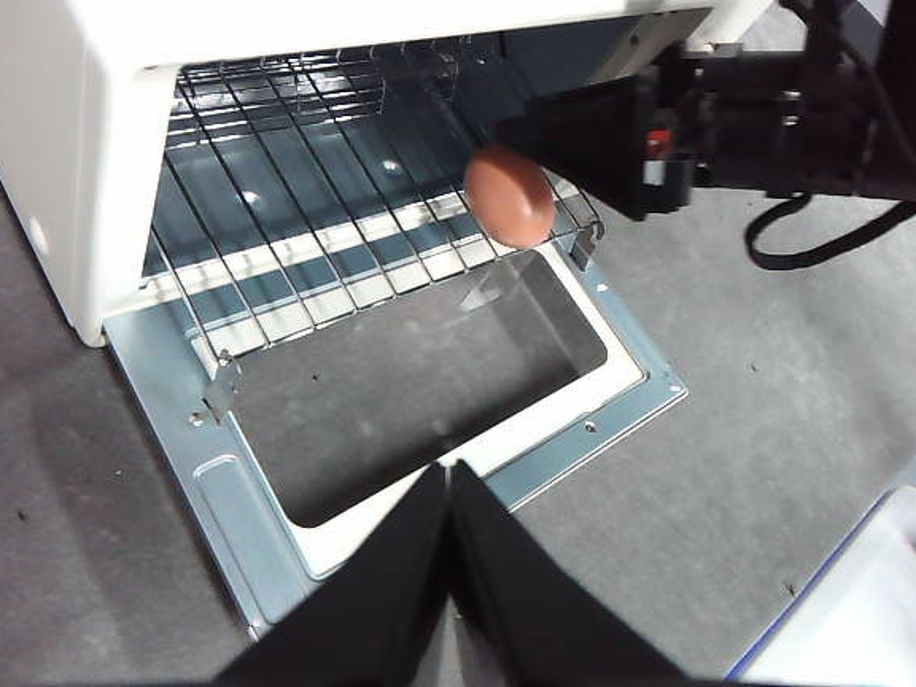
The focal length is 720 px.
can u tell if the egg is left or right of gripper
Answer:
Right
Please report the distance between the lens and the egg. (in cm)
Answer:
37.7cm
